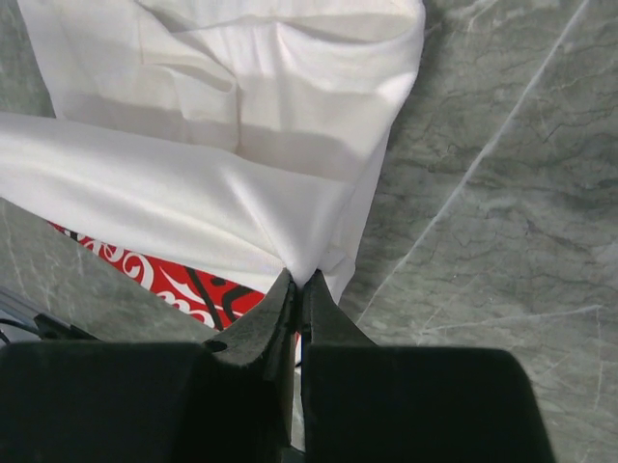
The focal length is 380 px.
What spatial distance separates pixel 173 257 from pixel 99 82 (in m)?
0.15

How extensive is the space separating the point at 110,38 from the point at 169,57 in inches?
1.96

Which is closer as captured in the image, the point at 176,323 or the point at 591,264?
the point at 591,264

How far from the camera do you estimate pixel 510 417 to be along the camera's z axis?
1.17 inches

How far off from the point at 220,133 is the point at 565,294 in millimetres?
196

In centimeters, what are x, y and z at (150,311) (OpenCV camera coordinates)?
(-17.3, 8.4, 39.2)

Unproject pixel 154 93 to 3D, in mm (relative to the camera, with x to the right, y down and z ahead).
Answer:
(-97, -82, 225)

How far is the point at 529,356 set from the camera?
20.5cm

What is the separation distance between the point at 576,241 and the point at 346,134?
115 mm

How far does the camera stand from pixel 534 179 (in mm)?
163

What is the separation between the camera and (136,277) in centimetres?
28.1

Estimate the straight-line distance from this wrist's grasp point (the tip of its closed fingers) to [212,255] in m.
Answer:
0.04

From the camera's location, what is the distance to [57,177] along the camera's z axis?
182 mm

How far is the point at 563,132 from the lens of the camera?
150 millimetres

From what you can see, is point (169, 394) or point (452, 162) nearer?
point (169, 394)

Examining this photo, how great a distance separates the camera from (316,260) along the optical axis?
0.14 meters

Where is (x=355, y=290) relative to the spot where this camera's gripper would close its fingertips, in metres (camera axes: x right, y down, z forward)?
(0.030, 0.020, 0.093)

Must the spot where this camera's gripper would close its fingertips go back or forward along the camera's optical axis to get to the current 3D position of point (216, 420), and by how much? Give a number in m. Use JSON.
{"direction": "back", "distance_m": 0.109}

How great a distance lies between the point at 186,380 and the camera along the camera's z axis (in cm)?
3.2

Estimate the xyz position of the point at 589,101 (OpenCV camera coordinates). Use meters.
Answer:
(0.103, -0.048, 0.141)

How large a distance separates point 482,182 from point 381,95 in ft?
0.20

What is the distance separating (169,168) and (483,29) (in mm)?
140

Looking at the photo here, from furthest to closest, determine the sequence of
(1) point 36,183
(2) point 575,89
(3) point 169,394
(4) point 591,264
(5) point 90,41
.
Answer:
1. (5) point 90,41
2. (1) point 36,183
3. (4) point 591,264
4. (2) point 575,89
5. (3) point 169,394

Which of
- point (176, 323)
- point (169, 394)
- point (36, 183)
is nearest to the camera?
point (169, 394)

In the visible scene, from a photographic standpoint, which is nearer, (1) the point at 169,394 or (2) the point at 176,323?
(1) the point at 169,394

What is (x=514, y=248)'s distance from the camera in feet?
0.59

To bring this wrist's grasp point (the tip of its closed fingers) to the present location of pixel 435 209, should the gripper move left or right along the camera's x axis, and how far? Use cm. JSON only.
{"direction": "right", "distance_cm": 6.5}
